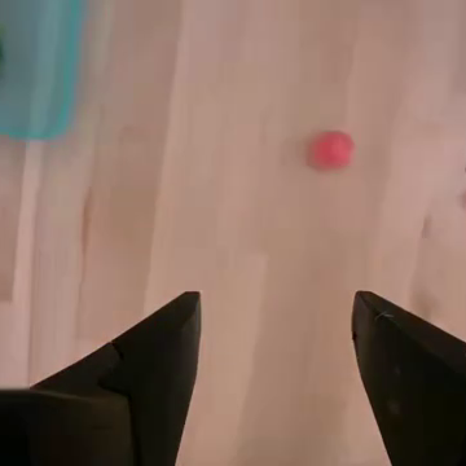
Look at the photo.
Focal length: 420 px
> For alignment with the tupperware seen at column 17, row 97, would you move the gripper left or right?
left
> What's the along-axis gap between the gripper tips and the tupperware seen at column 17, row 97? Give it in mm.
204
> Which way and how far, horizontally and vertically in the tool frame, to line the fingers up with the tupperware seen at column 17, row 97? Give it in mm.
164 to the left, 48 up
